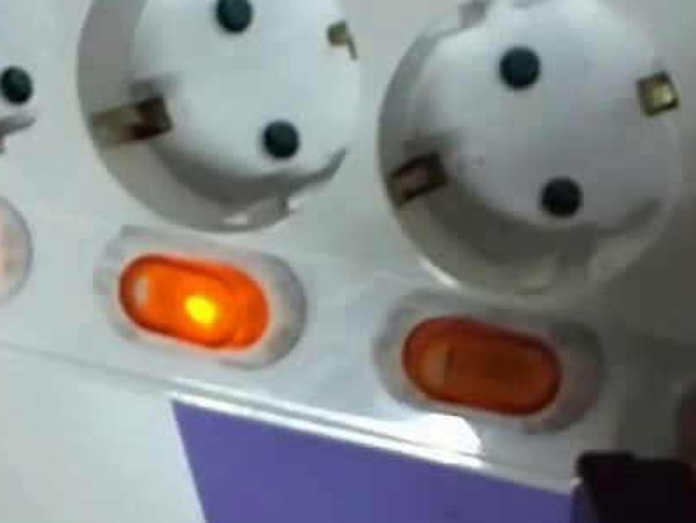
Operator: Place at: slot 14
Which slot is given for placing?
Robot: Slot 14
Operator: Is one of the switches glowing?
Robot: Yes, one of the switches is lit up.
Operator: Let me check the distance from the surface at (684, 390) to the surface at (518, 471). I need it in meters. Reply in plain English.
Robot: Measured in 3D, the distance from the surface at (684, 390) to the surface at (518, 471) is 0.026 m.
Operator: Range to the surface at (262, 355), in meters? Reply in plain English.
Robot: The scene depth at the surface at (262, 355) is 0.184 m.
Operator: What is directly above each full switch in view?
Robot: A round socket sits above each of those switches.
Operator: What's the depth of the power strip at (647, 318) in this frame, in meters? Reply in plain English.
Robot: From the lens, the power strip at (647, 318) is about 0.167 m away.
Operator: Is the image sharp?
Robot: No, it looks soft and somewhat blurry.
